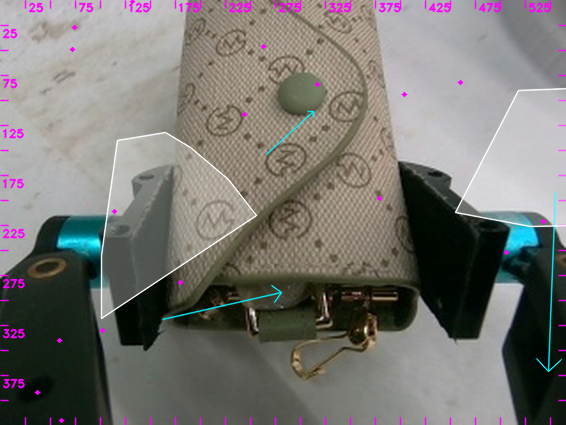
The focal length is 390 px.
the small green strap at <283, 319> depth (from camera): 84mm
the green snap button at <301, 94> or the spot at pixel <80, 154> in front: the green snap button at <301, 94>
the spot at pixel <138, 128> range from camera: 139mm
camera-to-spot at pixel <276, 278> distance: 78mm
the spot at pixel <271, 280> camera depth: 78mm
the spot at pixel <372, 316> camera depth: 88mm
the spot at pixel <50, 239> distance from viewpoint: 76mm
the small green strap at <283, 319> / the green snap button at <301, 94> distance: 51mm
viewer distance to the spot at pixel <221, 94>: 94mm
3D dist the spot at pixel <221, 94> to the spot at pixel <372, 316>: 63mm
